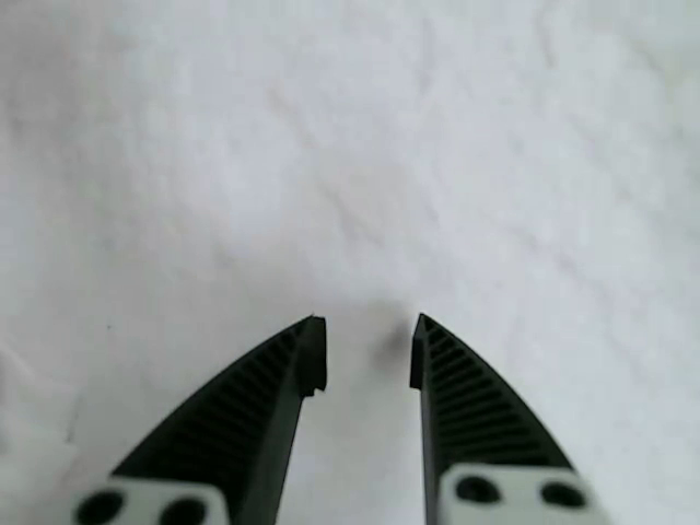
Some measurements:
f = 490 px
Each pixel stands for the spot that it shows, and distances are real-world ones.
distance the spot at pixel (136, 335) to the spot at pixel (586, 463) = 4.9 inches.
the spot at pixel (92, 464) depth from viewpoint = 5.7 inches.
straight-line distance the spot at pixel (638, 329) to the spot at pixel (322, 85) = 3.9 inches.
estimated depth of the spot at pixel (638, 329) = 4.8 inches.
